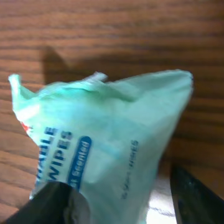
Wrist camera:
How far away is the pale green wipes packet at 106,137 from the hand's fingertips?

3.3 centimeters

